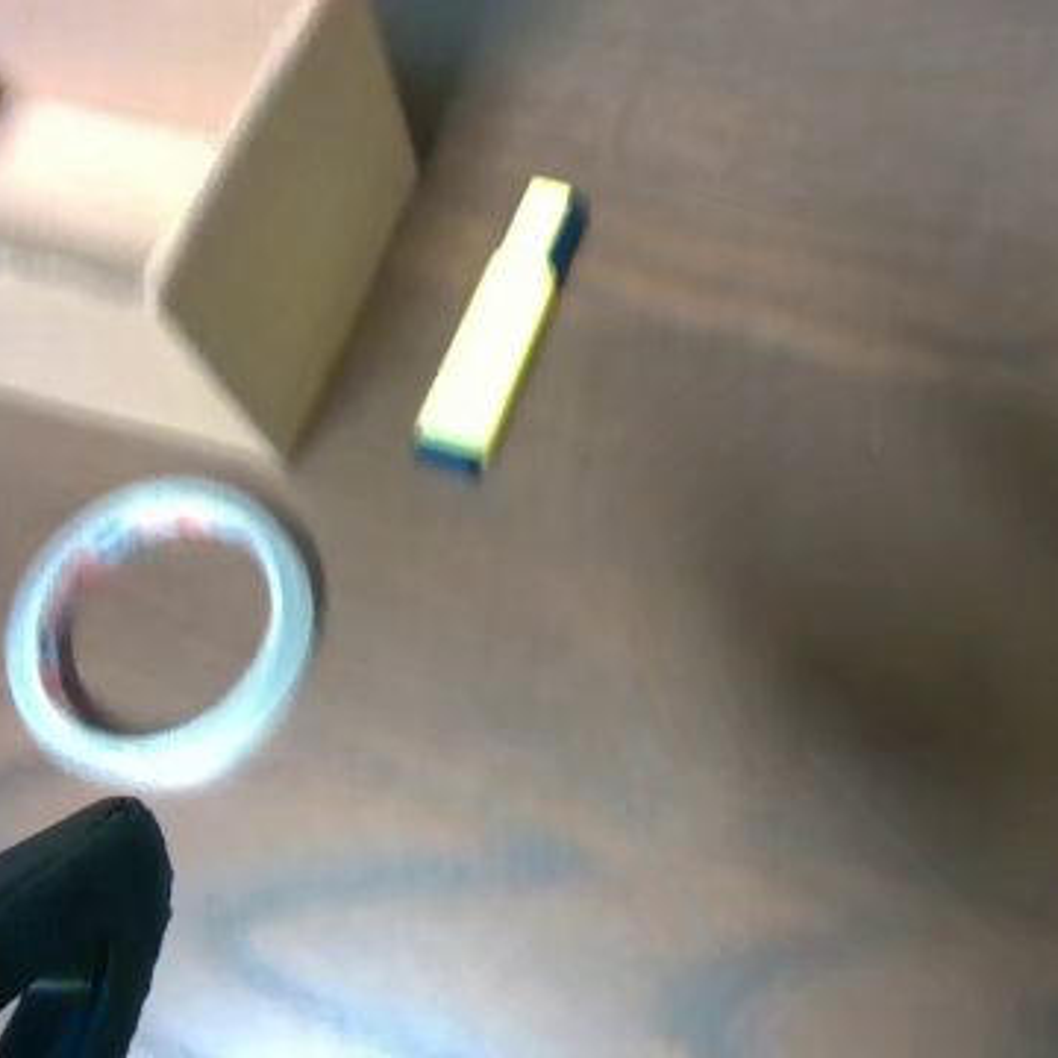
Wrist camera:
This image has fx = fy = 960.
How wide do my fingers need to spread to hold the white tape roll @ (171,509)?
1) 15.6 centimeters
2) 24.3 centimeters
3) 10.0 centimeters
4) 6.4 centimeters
3)
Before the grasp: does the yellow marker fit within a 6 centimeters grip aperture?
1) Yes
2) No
1)
